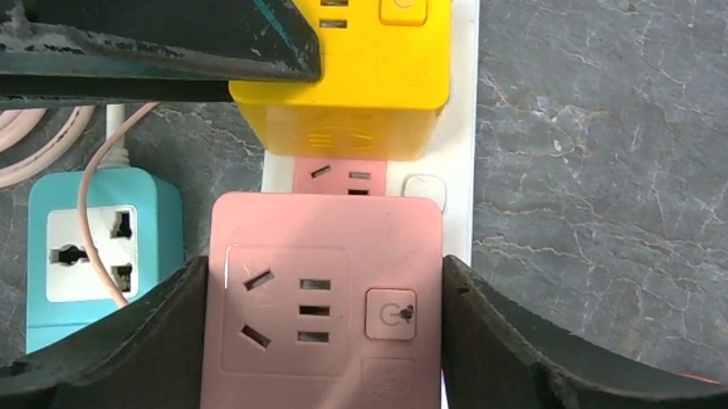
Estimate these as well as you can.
If this photo were printed on thin paper and viewed from the front, which side would the plug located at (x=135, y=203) be on, left or right?

Left.

If I pad the canvas so the plug ends up centred, which side needs the extra padding, right or left?

Left.

Does the plug miss out on being the less distant of it and the pink adapter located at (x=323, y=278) from the lens?

Yes.

